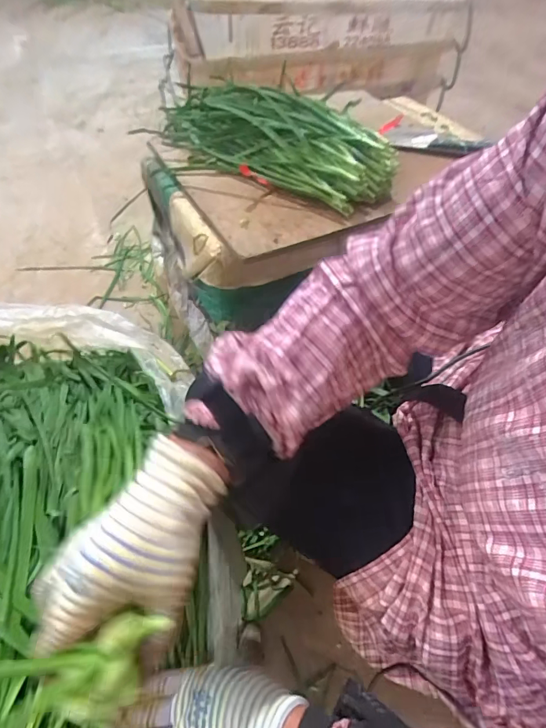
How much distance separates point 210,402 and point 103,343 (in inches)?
12.91

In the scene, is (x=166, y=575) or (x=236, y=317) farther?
(x=236, y=317)

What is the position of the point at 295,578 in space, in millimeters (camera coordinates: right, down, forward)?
(36, 343, 662)

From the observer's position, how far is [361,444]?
42.8 centimetres

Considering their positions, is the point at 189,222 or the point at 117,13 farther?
the point at 117,13

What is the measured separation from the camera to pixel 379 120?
0.777m

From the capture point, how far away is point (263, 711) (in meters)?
0.330

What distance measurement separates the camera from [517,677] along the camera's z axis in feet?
1.019

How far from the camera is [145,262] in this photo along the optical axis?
105.9 cm

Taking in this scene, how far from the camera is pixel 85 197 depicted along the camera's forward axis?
117.7 centimetres

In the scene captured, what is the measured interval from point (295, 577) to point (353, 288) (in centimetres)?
53.0

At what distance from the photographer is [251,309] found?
672 millimetres

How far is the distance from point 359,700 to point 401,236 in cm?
37.7

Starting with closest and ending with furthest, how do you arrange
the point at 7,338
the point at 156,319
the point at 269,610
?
the point at 7,338, the point at 269,610, the point at 156,319

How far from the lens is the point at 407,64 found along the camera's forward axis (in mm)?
846

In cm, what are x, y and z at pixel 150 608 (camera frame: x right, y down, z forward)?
(-7.1, 14.2, 24.0)

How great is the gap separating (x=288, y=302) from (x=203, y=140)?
0.454 meters

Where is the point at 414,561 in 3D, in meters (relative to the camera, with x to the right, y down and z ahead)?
(0.118, 0.165, 0.346)

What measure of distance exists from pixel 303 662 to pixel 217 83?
0.933 meters

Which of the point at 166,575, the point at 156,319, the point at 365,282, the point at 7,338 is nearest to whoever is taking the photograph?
the point at 166,575

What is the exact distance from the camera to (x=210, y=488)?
0.276 meters

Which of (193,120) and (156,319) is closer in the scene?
(193,120)

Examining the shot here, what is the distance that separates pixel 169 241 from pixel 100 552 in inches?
22.88
